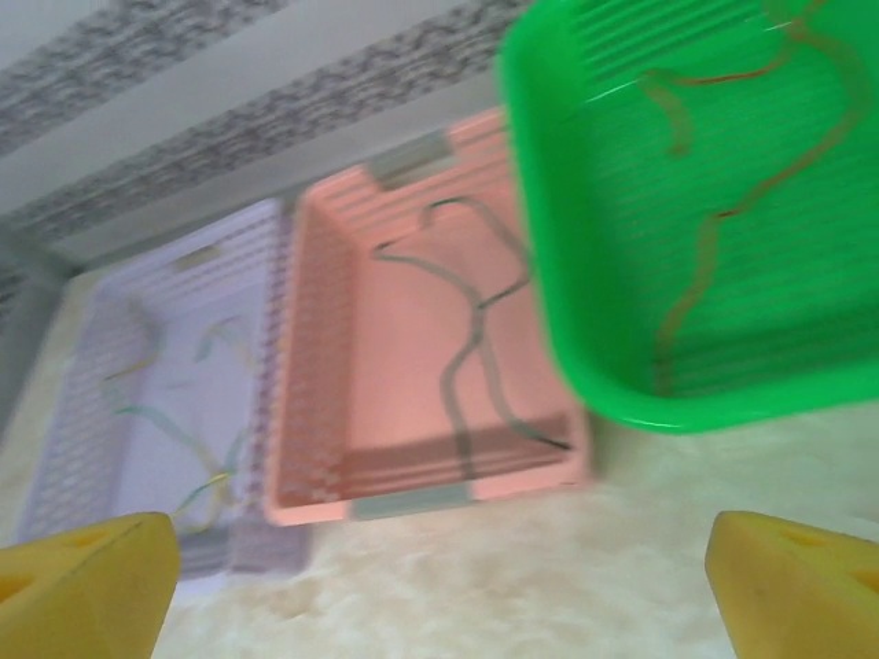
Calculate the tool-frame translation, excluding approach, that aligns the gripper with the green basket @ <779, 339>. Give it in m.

Right 0.210 m, then down 0.074 m

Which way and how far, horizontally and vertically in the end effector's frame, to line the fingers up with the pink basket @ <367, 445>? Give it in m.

Left 0.057 m, then down 0.195 m

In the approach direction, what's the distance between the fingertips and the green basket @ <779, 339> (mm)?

Approximately 227 mm

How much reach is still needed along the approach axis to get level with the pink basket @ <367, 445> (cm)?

Approximately 28.2 cm

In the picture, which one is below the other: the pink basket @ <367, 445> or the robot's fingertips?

The robot's fingertips

